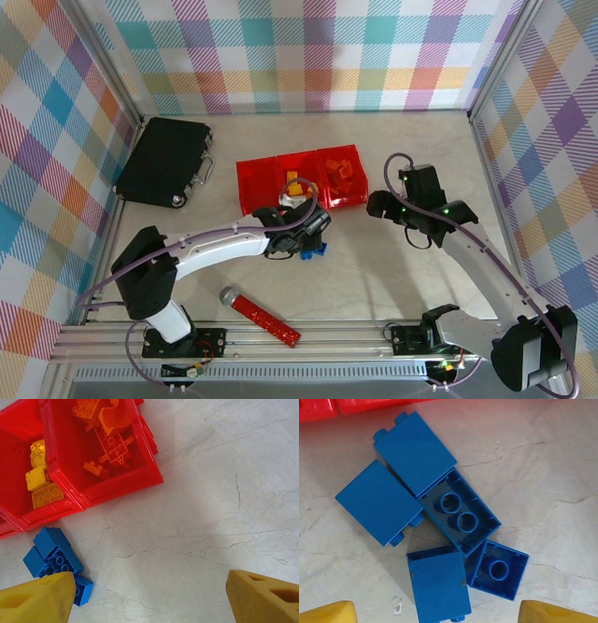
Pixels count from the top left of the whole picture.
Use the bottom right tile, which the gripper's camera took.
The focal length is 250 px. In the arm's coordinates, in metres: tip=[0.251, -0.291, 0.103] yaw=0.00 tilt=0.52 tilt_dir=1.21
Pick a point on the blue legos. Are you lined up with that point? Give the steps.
Blue legos: at (449, 524)
Spot straight below the gripper: (418, 584)
Offset right in the picture: about 0.022 m
Offset up in the picture: about 0.035 m
Picture right, in the arm's axes = (cos(yaw), sin(yaw)) = (cos(0.00), sin(0.00)) = (1.000, 0.000)
Picture up, in the arm's axes = (-sin(yaw), cos(yaw)) = (0.000, 1.000)
Move = offset right * picture right + offset up * picture up = 0.022 * (1.000, 0.000) + 0.035 * (0.000, 1.000) = (0.022, 0.035) m
New position = tip + move = (0.251, -0.291) + (0.022, 0.035) = (0.273, -0.256) m
Length of the move = sqrt(0.022^2 + 0.035^2) = 0.041 m
Lined up (within 0.02 m)? 0.041 >= 0.02, so no
